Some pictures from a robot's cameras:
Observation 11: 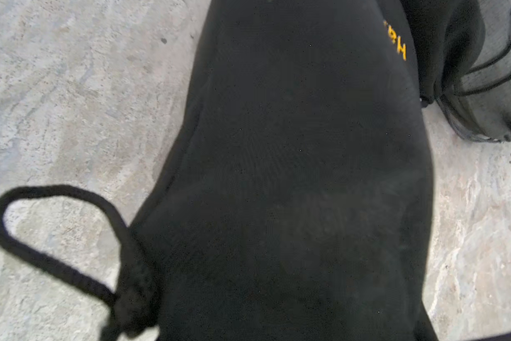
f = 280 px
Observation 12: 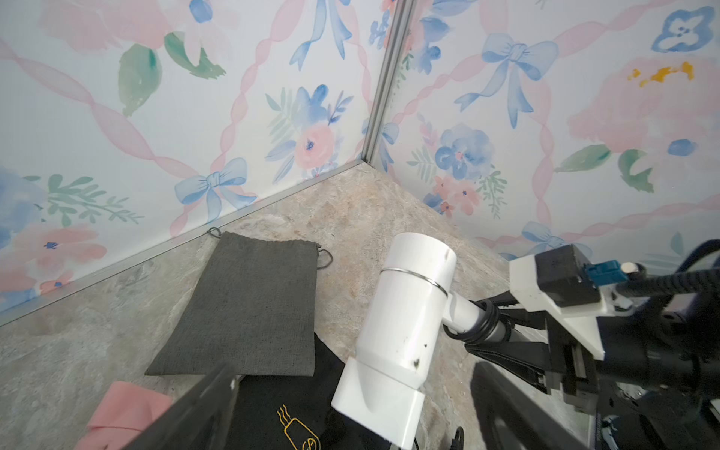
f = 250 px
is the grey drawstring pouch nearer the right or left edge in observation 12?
Left.

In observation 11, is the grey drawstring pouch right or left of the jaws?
Right.

